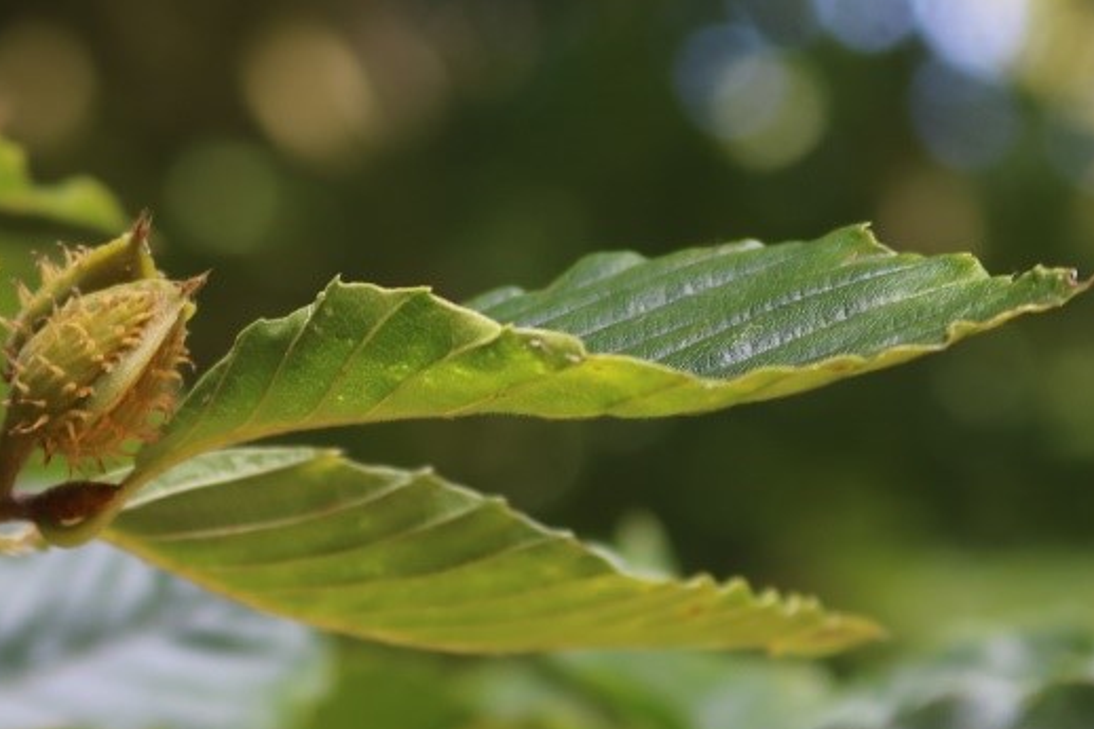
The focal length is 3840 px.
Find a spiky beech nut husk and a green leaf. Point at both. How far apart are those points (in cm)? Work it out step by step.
Spiky beech nut husk: at (102, 372), depth ~ 31.7 cm
Green leaf: at (596, 343), depth ~ 32.6 cm
Gap in the image plane ~ 4.2 cm
Depth gap = 32.6 - 31.7 = 0.9 cm
Distance = sqrt(gap in the image plane**2 + depth gap**2) = sqrt(4.2**2 + 0.9**2) = 4.3 cm
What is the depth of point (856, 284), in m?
0.318
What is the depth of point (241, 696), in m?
0.468
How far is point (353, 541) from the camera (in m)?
0.328
